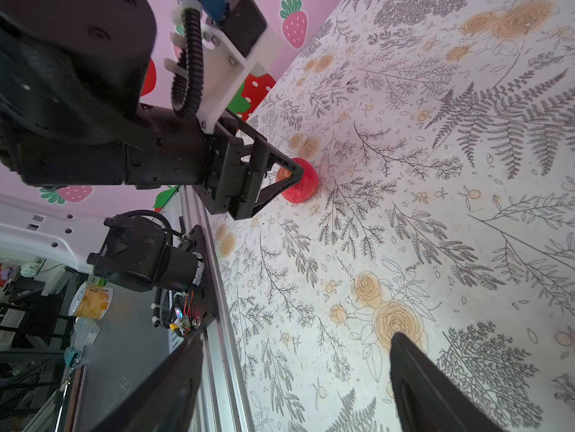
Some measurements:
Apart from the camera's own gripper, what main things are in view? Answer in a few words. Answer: Black robot arm, red round object, plant-patterned surface, strawberry-print backdrop, yellow-and-white tub
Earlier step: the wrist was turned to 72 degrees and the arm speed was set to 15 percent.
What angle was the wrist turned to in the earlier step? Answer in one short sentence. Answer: The wrist was turned to 72 degrees.
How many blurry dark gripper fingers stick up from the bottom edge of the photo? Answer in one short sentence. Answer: There are two blurry dark fingers.
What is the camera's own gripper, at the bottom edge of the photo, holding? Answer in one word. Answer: Nothing
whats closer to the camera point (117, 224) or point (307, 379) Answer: Point (307, 379).
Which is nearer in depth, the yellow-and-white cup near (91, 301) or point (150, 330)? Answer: Point (150, 330).
